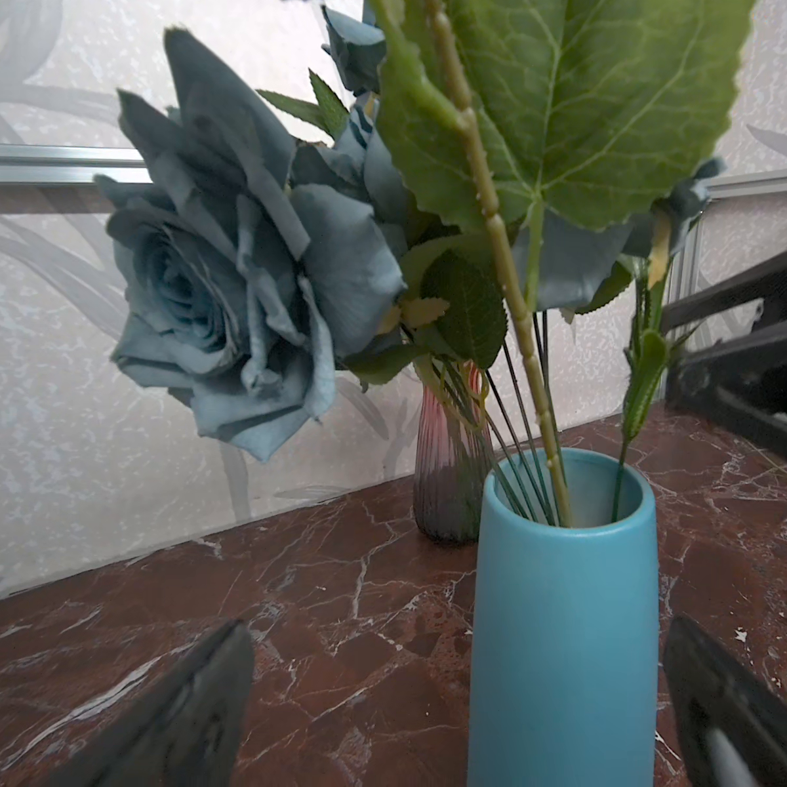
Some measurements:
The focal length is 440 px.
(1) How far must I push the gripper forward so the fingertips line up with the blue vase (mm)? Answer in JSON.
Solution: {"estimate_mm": 46}
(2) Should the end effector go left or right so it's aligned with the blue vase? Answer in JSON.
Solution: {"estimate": "right"}
